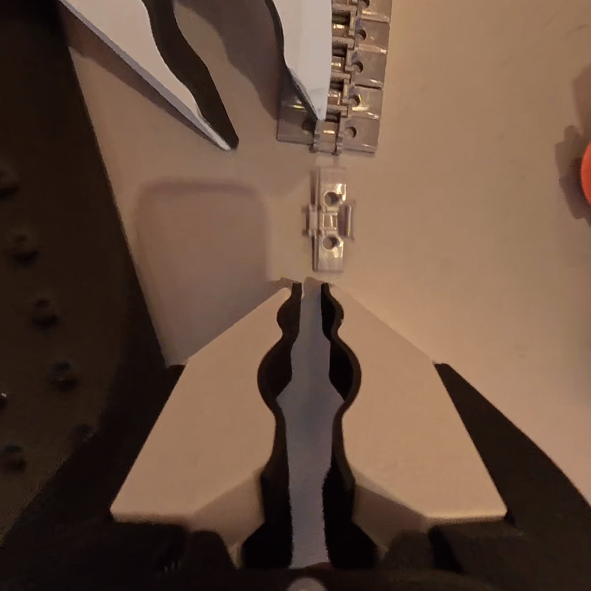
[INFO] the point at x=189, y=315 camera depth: 0.16 metres
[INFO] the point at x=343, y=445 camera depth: 0.07 metres
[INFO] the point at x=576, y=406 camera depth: 0.16 metres
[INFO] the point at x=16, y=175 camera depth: 0.14 metres
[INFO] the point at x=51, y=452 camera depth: 0.13 metres
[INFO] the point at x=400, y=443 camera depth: 0.07 metres
